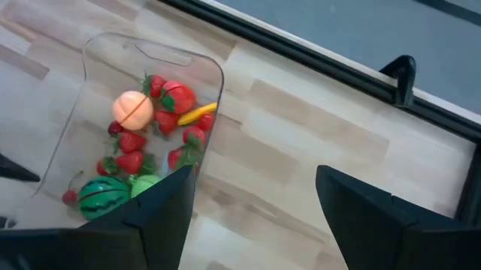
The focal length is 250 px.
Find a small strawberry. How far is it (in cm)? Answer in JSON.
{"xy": [166, 118], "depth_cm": 33.9}
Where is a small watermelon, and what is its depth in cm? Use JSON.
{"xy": [104, 193], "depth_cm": 29.3}
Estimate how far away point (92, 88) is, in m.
0.38
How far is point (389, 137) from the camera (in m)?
0.36
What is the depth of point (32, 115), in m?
0.38
